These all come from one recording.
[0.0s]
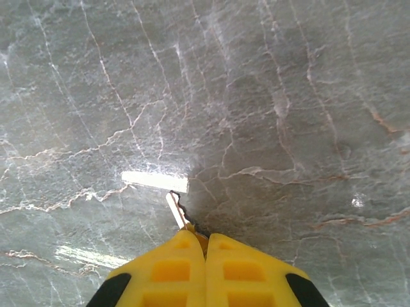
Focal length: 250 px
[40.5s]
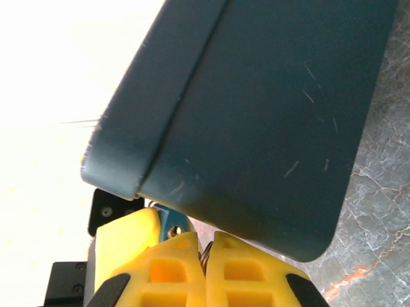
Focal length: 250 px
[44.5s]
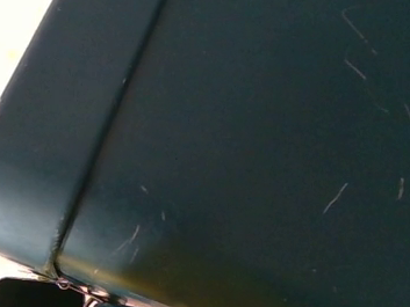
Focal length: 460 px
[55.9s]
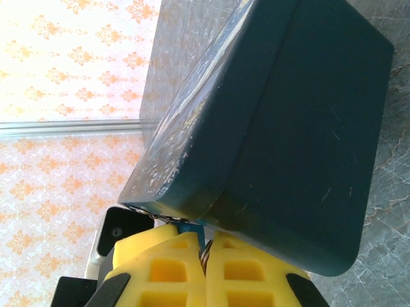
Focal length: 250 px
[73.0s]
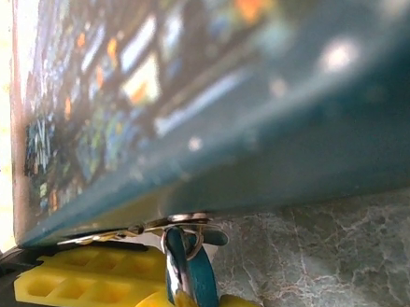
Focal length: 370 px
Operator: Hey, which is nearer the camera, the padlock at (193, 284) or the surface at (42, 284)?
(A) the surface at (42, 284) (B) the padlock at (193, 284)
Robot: B
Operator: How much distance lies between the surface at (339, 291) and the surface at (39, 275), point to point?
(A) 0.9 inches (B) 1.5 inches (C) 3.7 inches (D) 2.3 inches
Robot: C
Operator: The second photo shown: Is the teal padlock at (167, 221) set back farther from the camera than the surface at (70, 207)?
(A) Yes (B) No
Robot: B
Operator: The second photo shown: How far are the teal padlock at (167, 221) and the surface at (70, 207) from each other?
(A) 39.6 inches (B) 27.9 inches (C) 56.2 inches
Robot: B
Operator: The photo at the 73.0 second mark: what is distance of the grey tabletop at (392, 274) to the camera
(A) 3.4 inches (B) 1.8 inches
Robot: A
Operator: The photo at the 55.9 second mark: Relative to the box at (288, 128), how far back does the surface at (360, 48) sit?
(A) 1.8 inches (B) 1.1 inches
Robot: B
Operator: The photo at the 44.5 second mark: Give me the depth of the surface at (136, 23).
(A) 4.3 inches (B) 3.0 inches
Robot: B
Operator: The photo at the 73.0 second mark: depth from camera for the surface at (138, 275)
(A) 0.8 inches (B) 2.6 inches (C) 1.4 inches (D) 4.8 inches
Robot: D
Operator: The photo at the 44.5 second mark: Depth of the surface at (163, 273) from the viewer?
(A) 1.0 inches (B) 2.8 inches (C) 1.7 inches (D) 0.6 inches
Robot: B
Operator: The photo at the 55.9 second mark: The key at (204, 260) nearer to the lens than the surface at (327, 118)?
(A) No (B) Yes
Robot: B
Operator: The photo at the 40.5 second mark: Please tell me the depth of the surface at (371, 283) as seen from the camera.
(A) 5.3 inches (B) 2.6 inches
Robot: A
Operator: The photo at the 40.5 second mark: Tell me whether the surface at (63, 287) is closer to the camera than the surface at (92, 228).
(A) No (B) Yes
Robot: B
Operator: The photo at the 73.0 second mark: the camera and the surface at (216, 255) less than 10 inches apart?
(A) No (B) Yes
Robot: B
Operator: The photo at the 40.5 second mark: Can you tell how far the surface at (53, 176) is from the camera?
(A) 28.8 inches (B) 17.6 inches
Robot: A
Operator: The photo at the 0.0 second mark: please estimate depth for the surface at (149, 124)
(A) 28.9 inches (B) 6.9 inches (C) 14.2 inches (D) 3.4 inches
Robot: D
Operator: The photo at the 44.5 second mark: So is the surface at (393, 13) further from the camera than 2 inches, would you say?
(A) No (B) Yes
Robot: B
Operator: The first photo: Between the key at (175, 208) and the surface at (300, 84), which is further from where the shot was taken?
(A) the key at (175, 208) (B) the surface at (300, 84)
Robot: A
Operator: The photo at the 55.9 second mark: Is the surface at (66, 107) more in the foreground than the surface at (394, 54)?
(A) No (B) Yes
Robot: A
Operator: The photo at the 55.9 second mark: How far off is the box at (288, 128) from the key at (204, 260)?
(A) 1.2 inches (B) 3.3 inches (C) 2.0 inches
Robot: C
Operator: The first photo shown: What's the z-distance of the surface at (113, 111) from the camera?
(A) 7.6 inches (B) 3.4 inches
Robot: B
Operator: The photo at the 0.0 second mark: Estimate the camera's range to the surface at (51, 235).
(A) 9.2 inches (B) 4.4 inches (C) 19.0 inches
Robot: B
